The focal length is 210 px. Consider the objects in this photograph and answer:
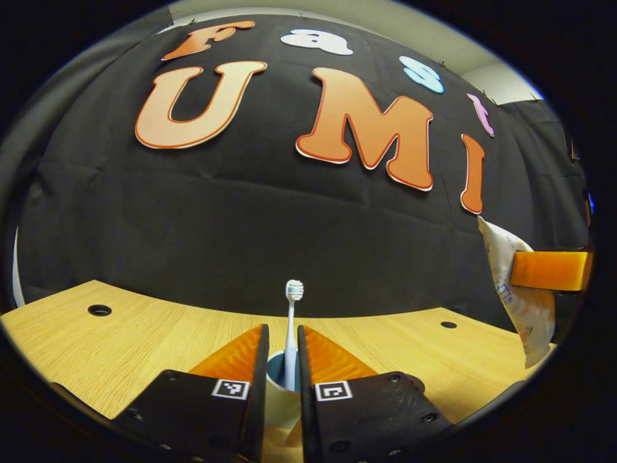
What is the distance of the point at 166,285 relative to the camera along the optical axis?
0.366m

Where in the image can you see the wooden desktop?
(144, 334)

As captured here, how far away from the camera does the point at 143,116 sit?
0.293 meters

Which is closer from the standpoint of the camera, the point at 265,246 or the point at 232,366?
the point at 232,366

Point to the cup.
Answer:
[278, 392]

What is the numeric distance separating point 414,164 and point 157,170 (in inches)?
23.95

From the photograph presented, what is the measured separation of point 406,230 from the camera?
48.6cm

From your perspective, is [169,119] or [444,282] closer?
[169,119]

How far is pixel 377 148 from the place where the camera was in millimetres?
427

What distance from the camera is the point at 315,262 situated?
1.421ft

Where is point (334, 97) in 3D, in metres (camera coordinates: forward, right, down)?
(0.387, 0.073, -0.358)

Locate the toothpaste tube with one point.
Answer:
(517, 302)

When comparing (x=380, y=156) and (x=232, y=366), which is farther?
(x=380, y=156)

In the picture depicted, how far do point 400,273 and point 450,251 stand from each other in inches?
9.20

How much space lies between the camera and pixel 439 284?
0.560m

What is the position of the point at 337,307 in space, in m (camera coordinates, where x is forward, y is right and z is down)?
(0.464, 0.073, 0.206)

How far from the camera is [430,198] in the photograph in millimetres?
504

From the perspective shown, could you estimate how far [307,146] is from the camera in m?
0.390

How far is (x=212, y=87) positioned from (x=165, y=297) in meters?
0.575

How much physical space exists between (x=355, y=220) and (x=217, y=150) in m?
0.335

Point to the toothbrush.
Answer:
(292, 334)
